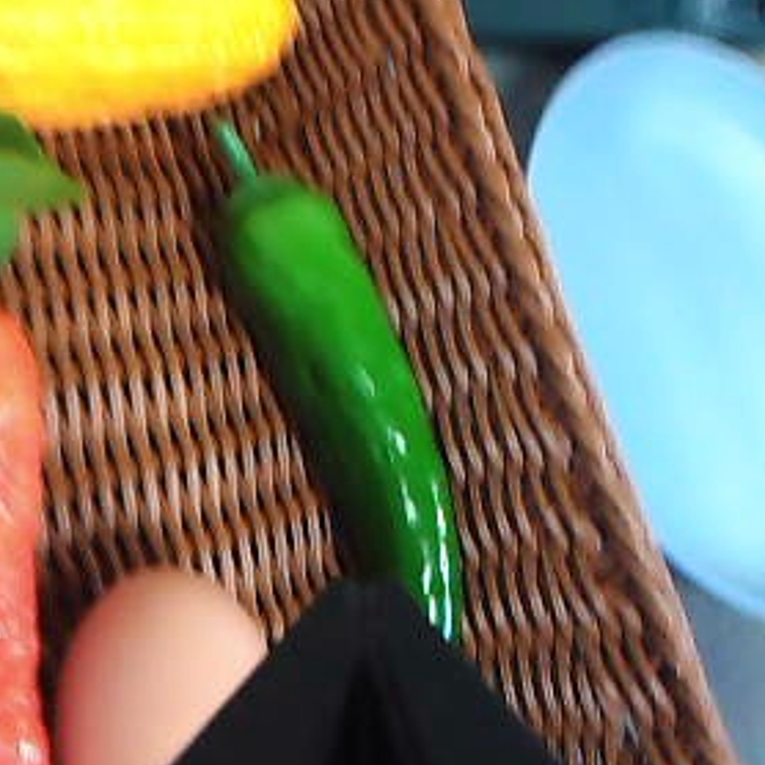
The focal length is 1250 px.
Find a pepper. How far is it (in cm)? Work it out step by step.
Position in the image: (293, 260)
Opposite edges: (287, 403), (403, 352)
Span in pixels = √((403 - 287)² + (403 - 352)²) = 127 px
True span ≈ 3.1 cm
Distance = focal length × true span / span in pixels = 1250 × 3.1 / 127 = 30.5 cm
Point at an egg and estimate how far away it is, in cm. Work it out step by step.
Position in the image: (163, 650)
Opposite edges: (58, 757), (225, 590)
Span in pixels = √((225 - 58)² + (757 - 590)²) = 236 px
True span ≈ 4.4 cm
Distance = focal length × true span / span in pixels = 1250 × 4.4 / 236 = 23.3 cm
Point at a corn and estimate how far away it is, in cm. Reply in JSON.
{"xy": [59, 17], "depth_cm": 25.8}
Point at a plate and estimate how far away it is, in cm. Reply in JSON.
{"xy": [744, 301], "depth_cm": 46.0}
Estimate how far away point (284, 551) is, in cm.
30.1
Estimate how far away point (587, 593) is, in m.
0.30
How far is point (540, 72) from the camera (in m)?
0.43
